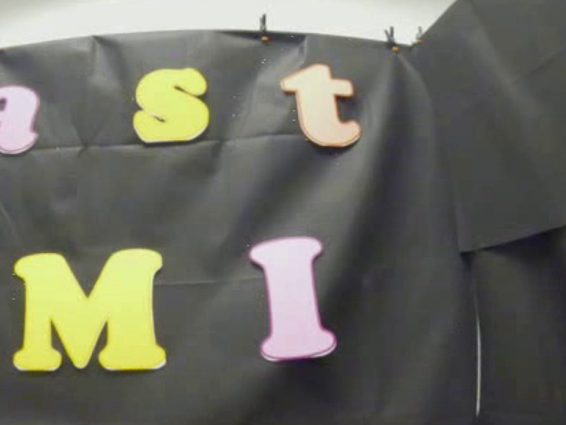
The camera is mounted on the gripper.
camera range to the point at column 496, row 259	90.8 cm
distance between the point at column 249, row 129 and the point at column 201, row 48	31.8 cm
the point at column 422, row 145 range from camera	111.7 cm
